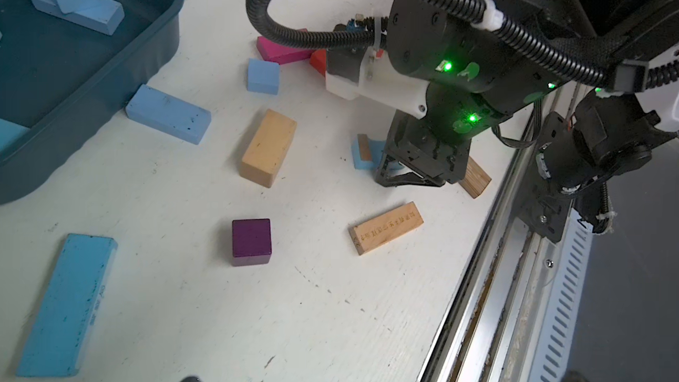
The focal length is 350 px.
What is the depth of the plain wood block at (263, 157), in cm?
31.2
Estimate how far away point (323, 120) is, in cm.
38.9
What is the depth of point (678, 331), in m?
0.463
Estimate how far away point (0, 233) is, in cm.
25.1
